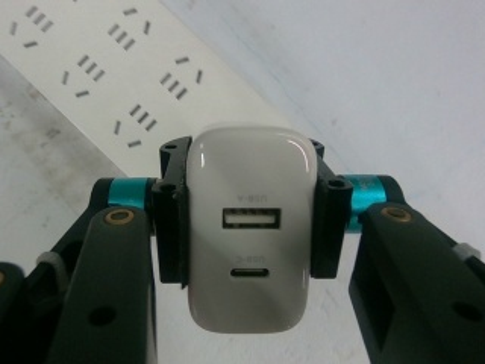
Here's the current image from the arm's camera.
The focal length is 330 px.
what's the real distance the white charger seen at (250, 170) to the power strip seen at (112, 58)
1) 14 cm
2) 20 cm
1

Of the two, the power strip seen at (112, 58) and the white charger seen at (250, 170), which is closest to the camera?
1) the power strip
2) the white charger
2

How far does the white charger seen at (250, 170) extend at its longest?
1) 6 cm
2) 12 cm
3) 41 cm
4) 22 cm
1

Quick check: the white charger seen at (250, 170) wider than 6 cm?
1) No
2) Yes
1

